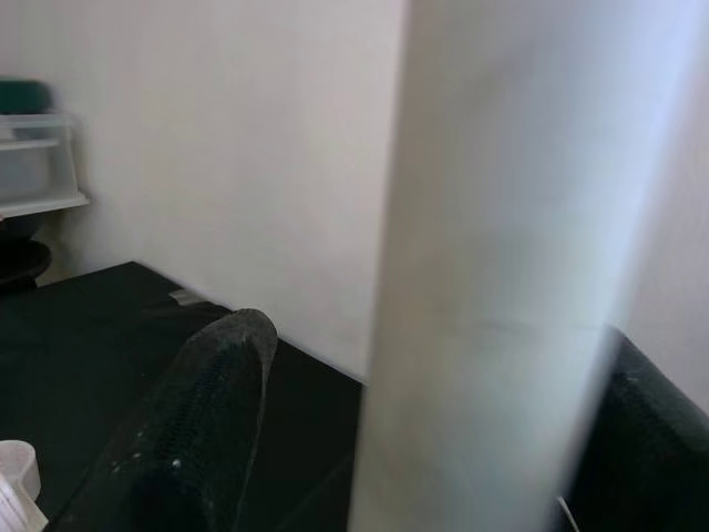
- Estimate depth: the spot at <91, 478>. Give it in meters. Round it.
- That's 0.06 m.
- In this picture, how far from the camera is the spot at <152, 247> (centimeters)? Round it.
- Its depth is about 75 cm.
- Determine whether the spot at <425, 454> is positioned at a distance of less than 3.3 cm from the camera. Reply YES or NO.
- NO
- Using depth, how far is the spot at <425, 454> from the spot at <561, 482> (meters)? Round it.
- Around 0.02 m, point to point.
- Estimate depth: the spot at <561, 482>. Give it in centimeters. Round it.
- 7 cm from the camera.
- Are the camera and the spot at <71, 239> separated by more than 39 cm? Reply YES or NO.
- YES
